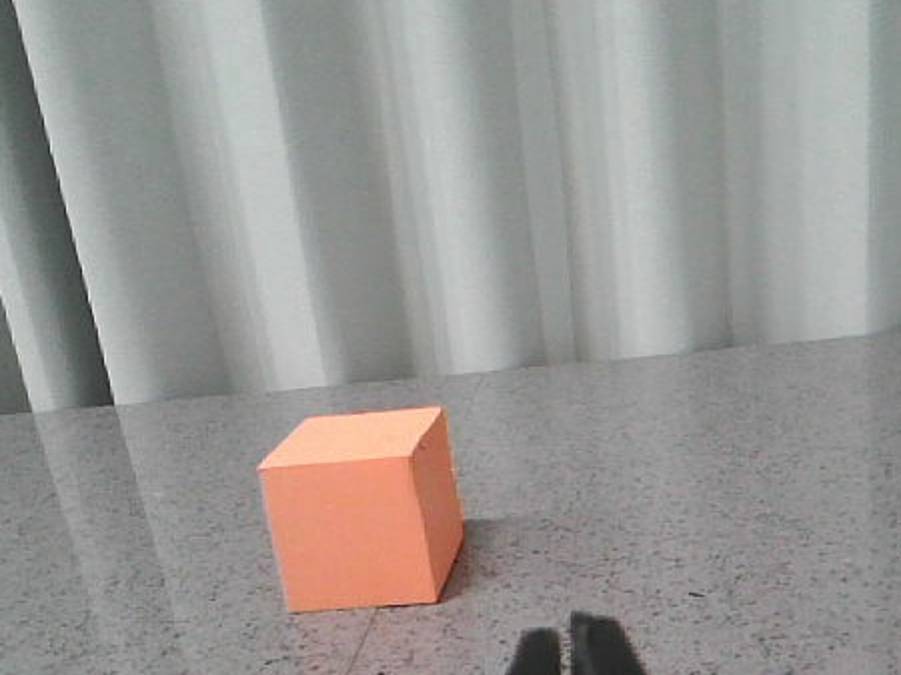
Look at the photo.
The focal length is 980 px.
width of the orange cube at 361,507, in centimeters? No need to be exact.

~8 cm

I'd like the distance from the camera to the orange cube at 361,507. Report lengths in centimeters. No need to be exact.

~37 cm

